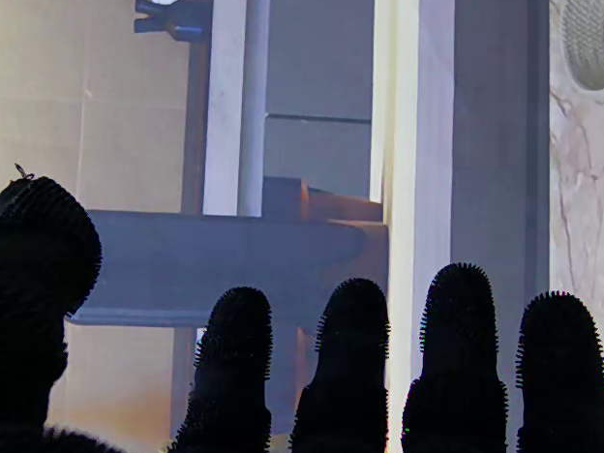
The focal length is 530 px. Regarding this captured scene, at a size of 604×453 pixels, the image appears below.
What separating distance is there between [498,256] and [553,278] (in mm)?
48

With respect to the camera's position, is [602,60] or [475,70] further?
[475,70]

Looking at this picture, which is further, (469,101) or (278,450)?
(469,101)

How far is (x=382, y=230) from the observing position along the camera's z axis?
16.41 inches

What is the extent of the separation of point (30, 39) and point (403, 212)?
1.032 ft

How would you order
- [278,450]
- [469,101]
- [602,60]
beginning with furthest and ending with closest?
[469,101] > [278,450] > [602,60]

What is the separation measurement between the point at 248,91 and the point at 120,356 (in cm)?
22.1

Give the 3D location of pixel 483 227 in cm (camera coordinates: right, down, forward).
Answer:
(14.7, 0.1, 42.2)

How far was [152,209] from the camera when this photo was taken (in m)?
0.402

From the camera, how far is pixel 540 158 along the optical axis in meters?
0.433

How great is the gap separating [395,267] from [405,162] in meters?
0.084

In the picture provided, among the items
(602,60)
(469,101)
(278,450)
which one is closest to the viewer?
(602,60)

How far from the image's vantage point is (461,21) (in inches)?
17.22

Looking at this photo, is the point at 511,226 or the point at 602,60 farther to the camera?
the point at 511,226

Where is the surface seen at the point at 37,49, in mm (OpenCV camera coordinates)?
(-200, -134, 405)

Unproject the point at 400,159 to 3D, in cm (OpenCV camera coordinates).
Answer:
(7.9, -5.4, 42.1)

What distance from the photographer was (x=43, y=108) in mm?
402

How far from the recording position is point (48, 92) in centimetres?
40.4

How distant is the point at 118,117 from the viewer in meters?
0.406

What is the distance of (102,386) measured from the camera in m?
0.388

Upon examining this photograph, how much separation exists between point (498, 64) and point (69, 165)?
353mm

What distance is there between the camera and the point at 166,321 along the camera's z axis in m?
0.394

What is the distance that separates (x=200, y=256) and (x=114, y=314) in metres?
0.073
